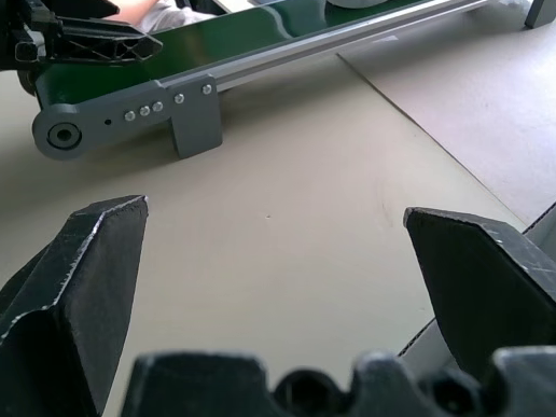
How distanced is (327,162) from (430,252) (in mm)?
262

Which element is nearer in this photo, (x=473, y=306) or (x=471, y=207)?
(x=473, y=306)

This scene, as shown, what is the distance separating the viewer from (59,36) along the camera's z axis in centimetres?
24.0

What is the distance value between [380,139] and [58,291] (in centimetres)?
34.8

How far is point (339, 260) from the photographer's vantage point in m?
0.283

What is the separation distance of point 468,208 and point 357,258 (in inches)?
3.77

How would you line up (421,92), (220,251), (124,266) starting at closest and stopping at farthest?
(124,266) → (220,251) → (421,92)

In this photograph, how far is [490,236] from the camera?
0.251ft

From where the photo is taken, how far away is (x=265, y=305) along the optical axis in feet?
0.850

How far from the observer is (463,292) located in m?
0.084

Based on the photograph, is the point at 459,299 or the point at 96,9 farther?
the point at 96,9

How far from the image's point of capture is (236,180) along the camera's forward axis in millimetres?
339

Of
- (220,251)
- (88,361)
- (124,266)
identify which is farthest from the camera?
(220,251)

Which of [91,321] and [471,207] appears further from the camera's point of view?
[471,207]

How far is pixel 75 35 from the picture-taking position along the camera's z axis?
0.247 metres

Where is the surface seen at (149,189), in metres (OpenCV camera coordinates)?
(-0.101, -0.015, 0.331)

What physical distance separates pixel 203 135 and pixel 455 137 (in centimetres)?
21.6

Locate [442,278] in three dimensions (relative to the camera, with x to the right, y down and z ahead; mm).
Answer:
(34, 15, 92)

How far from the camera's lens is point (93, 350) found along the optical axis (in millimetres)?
65

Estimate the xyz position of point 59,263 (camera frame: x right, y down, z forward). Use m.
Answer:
(-0.034, 0.008, 0.064)

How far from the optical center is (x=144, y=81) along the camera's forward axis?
30.7 centimetres

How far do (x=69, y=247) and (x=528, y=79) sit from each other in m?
0.493

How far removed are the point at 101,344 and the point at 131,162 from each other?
0.307 meters
